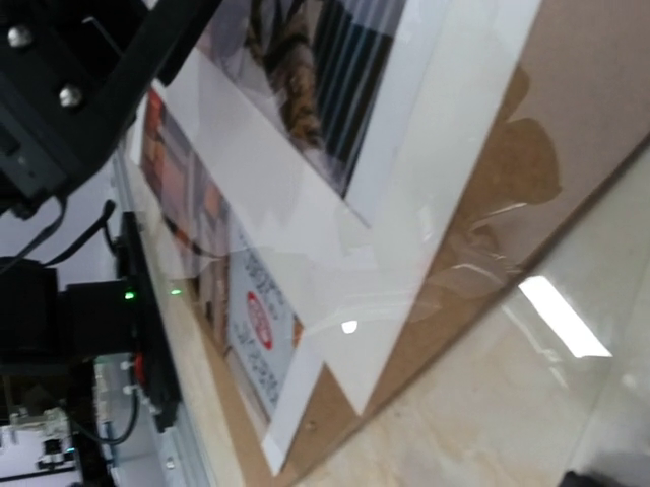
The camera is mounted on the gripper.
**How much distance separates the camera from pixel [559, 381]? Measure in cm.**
9.3 centimeters, roughly.

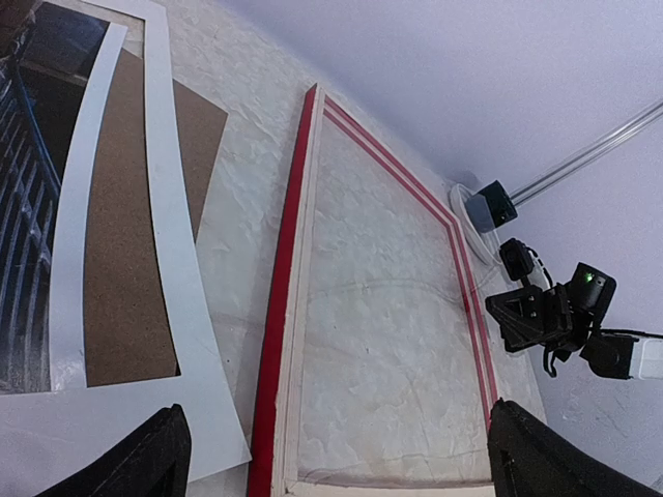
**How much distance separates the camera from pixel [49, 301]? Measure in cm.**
12.5 centimeters, roughly.

